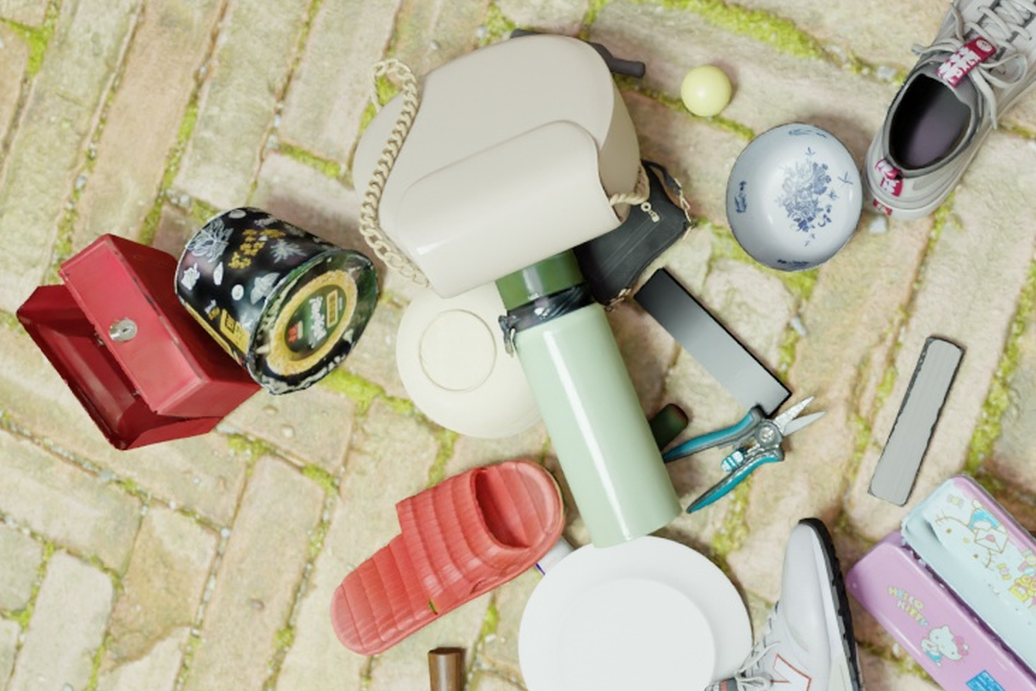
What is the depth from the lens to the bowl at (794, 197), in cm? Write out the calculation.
Edges: (794, 122), (794, 271)
Physical size across the line of sight ~ 11.7 cm
Size in pixels = 271 - 122 = 149 px
Focal length ~ 1300 px
Distance = focal length * physical size / size in pixels = 1300 * 11.7 / 149 = 102.1 cm
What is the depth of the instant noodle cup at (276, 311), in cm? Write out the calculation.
Edges: (210, 219), (348, 356)
Physical size across the line of sight ~ 16.0 cm
Size in pixels = sqrt((348 - 210)**2 + (356 - 219)**2) = 194 px
Distance = focal length * physical size / size in pixels = 1300 * 16.0 / 194 = 107.2 cm
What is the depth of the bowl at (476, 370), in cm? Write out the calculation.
Edges: (430, 290), (477, 438)
Physical size across the line of sight ~ 12.7 cm
Size in pixels = sqrt((477 - 430)**2 + (438 - 290)**2) = 155 px
Distance = focal length * physical size / size in pixels = 1300 * 12.7 / 155 = 106.5 cm
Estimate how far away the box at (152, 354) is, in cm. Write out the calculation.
Edges: (74, 255), (207, 433)
Physical size across the line of sight ~ 18.6 cm
Size in pixels = sqrt((207 - 74)**2 + (433 - 255)**2) = 222 px
Distance = focal length * physical size / size in pixels = 1300 * 18.6 / 222 = 108.9 cm
